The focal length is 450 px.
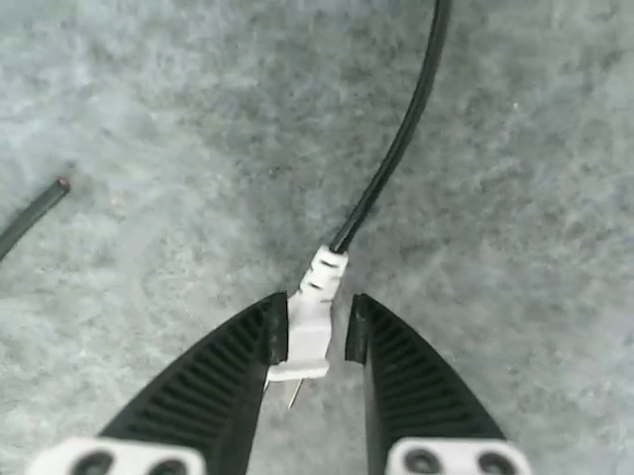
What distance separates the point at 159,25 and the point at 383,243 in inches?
3.13

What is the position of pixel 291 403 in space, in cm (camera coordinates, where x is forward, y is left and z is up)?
(15.2, 1.2, -5.6)

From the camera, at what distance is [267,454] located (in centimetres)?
16.2

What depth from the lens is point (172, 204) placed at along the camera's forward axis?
4.92 inches

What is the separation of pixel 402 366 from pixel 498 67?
2.92 inches

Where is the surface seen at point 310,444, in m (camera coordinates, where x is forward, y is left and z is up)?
(0.159, 0.006, -0.074)

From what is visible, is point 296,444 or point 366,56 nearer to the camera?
point 366,56

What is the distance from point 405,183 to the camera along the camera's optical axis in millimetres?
120

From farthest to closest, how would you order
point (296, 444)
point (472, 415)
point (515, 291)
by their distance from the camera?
point (296, 444)
point (515, 291)
point (472, 415)

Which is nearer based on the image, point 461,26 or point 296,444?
point 461,26

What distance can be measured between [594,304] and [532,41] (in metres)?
0.078

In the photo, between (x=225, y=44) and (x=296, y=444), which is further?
(x=296, y=444)

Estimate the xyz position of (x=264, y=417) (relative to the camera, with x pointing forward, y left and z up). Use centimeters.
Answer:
(15.5, 2.1, -6.2)

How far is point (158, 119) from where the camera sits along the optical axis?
0.380ft

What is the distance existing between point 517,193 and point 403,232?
0.032m

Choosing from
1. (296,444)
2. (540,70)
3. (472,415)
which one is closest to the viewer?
(472,415)

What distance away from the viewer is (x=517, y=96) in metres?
0.110

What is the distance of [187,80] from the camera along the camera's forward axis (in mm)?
112

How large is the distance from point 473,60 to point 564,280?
68 millimetres

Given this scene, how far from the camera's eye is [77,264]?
0.134 metres

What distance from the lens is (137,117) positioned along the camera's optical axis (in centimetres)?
11.6

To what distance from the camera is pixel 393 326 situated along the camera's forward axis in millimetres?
113

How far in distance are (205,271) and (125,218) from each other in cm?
2.7
